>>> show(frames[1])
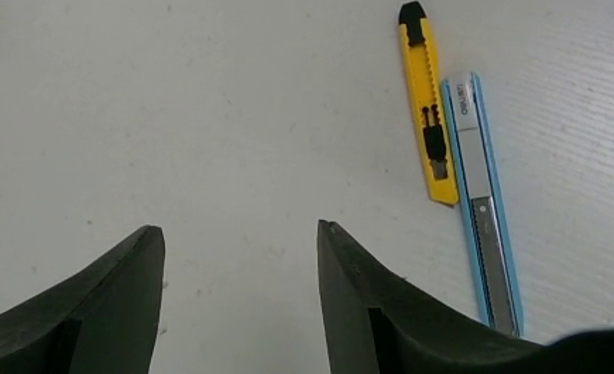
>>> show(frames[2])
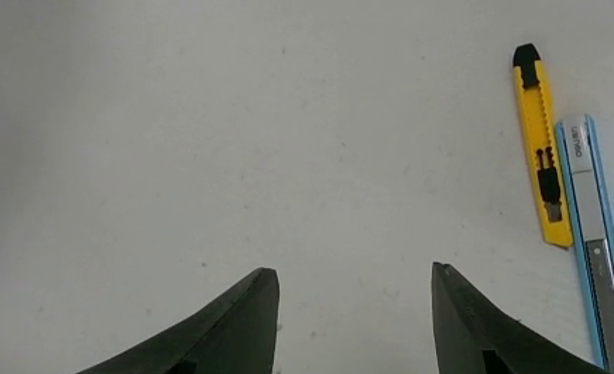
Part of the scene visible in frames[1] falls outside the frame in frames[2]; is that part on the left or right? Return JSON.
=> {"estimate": "right"}
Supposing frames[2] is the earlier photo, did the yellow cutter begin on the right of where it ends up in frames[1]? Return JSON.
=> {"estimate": "yes"}
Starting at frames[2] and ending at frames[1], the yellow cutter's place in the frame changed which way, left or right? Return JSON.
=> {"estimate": "left"}
